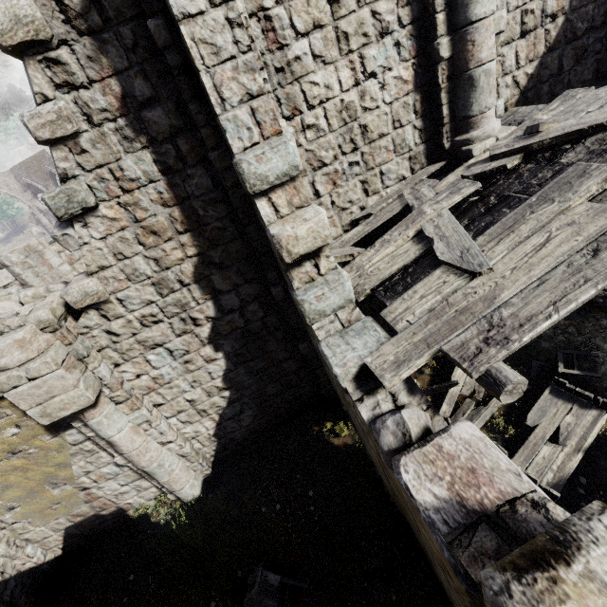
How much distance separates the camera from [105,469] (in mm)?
7484

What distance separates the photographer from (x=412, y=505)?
252 centimetres

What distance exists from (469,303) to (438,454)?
5.62ft

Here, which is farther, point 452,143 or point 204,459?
point 204,459

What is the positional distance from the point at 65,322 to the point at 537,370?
9.69m

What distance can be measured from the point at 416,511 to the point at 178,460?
6.96 meters

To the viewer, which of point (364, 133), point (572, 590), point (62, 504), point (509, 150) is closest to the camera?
point (572, 590)

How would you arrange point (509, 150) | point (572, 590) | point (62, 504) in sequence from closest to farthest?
point (572, 590)
point (509, 150)
point (62, 504)

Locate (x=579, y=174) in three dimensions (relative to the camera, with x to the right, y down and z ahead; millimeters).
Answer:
(3423, -1603, 3758)

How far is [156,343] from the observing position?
6.38 m

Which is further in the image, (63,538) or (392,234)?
(63,538)

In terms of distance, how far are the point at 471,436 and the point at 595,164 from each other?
374 cm

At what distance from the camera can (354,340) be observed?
3.93 metres

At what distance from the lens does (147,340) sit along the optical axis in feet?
20.6

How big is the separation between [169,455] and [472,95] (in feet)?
32.5

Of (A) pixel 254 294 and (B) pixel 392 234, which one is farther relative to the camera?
(A) pixel 254 294

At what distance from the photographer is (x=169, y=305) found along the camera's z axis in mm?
6086

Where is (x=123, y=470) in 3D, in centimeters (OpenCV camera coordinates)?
(-454, 423, 767)

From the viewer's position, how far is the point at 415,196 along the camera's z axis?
564cm

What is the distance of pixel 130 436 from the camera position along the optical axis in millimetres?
6605

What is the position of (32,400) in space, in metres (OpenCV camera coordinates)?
(-4.72, 1.69, 5.29)

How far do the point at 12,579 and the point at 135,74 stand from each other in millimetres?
11606

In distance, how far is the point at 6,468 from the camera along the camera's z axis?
21.9 ft
